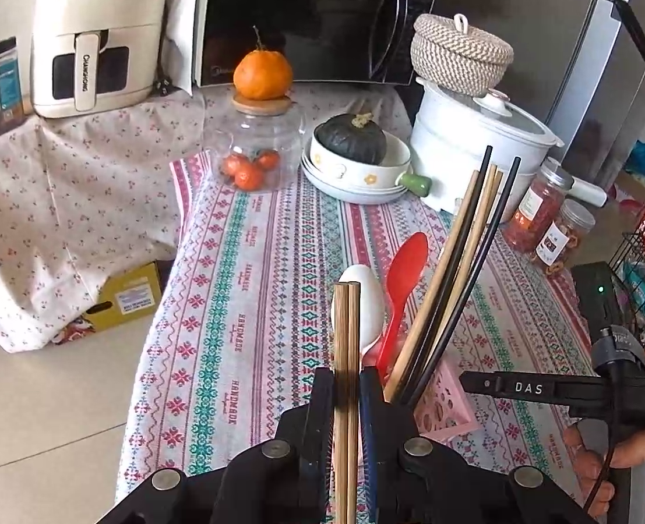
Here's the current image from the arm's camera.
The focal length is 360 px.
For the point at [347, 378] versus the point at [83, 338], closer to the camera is the point at [347, 378].
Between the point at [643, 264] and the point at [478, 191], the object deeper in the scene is the point at [643, 264].
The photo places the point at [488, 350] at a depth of 0.369 m.
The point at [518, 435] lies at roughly 0.288 m from the camera.
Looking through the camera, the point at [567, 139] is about 0.600 m away.
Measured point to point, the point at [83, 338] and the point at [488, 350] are 0.746 m apart.
